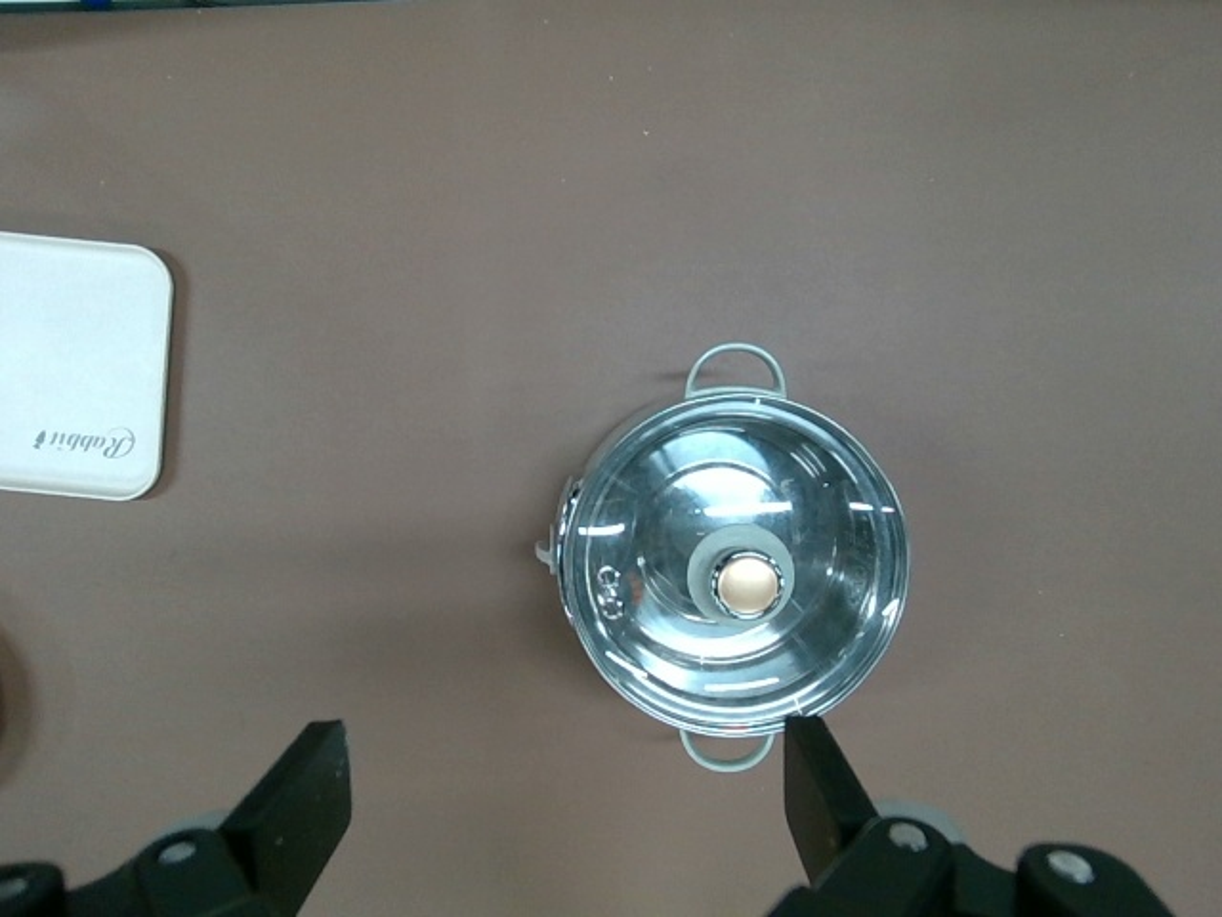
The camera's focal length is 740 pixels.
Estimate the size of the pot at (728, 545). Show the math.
Real span ≈ 25.0 cm
Edge pixels: (609, 437), (856, 684)
Span in pixels = sqrt((856 - 609)^2 + (684 - 437)^2) = 349 px
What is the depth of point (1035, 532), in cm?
64.5
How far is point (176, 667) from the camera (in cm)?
65.4
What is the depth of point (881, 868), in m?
0.097
